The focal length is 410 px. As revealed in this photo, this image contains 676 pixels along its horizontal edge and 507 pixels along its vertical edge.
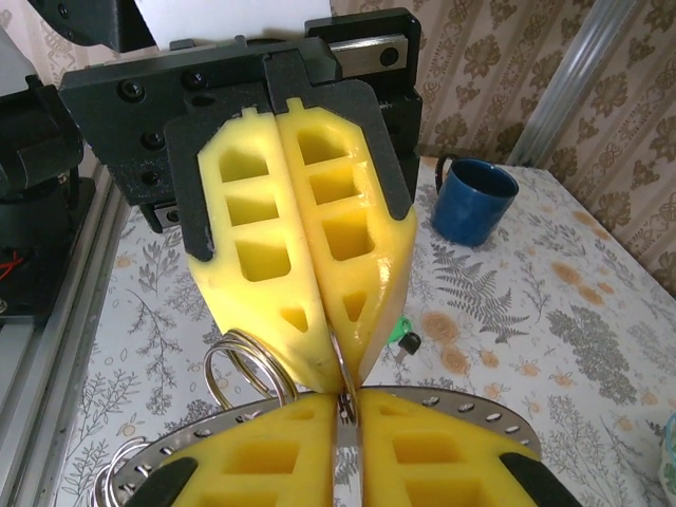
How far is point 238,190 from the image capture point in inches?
3.58

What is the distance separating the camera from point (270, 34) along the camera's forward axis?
4.76 inches

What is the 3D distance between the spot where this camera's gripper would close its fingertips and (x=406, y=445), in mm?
24

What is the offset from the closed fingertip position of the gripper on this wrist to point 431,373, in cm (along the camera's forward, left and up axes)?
(29.2, -8.3, -7.7)

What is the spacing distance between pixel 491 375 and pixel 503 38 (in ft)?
1.862

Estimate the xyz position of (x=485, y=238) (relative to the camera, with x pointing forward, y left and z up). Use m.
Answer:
(0.542, -0.190, 0.020)

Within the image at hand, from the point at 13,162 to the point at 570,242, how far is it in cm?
66.4

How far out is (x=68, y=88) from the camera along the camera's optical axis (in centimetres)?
9.9

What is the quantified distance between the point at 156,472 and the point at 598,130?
834 millimetres

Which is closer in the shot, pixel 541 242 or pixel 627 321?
pixel 627 321

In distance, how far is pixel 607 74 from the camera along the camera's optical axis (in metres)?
0.688

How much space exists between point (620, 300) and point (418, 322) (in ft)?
1.002

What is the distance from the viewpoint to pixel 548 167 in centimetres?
81.1

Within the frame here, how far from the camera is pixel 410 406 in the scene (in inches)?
3.15

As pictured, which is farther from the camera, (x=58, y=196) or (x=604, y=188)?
(x=604, y=188)

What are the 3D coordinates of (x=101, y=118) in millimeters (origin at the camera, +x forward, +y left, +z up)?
(107, 62, 35)

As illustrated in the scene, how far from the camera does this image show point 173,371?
1.085 ft

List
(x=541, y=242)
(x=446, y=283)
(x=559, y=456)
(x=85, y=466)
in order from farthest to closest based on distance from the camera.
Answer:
(x=541, y=242)
(x=446, y=283)
(x=559, y=456)
(x=85, y=466)

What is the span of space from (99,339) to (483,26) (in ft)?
2.271

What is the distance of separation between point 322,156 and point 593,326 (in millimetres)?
499

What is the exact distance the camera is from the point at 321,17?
121 millimetres

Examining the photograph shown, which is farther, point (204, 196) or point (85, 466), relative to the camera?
point (85, 466)

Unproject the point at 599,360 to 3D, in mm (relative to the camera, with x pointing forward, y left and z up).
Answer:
(445, -281, -117)

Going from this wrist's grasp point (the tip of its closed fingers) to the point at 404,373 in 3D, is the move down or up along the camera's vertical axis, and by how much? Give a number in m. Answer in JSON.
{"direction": "down", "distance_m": 0.075}

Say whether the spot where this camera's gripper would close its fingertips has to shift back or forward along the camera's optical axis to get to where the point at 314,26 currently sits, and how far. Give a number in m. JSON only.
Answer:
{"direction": "forward", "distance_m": 0.024}

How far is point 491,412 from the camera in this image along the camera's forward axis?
0.335 ft

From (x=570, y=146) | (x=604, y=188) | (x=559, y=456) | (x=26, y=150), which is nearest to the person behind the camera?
(x=26, y=150)
